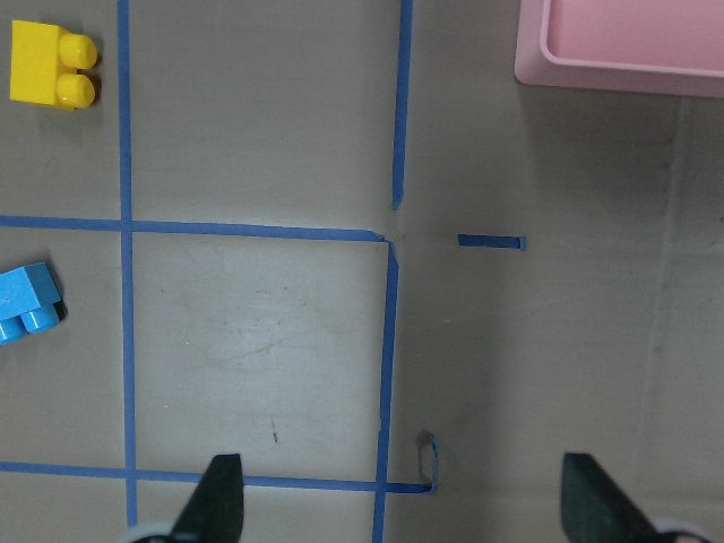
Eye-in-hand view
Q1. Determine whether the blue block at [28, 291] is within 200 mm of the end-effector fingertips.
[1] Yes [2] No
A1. 2

